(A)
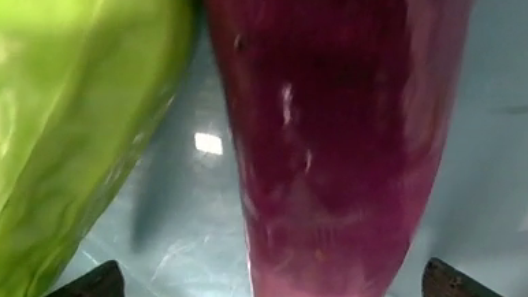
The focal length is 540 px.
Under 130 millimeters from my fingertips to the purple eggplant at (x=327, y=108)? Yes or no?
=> yes
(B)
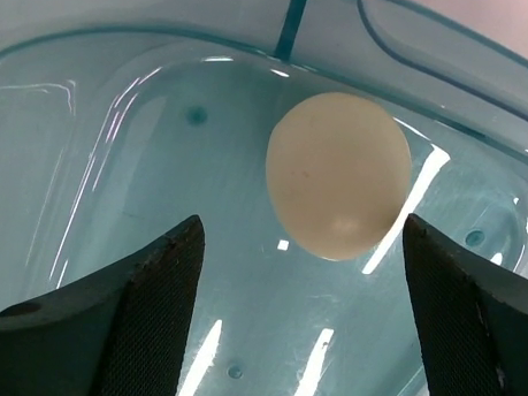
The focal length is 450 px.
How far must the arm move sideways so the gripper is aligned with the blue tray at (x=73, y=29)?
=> left 81 millimeters
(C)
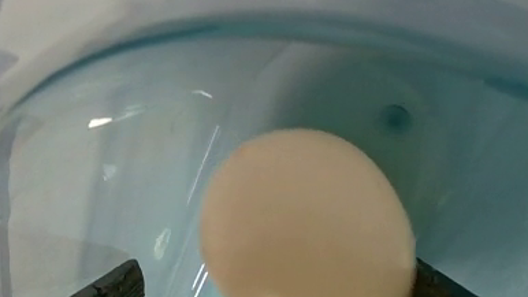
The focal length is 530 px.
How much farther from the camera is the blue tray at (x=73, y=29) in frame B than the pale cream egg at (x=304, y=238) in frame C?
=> 37 millimeters
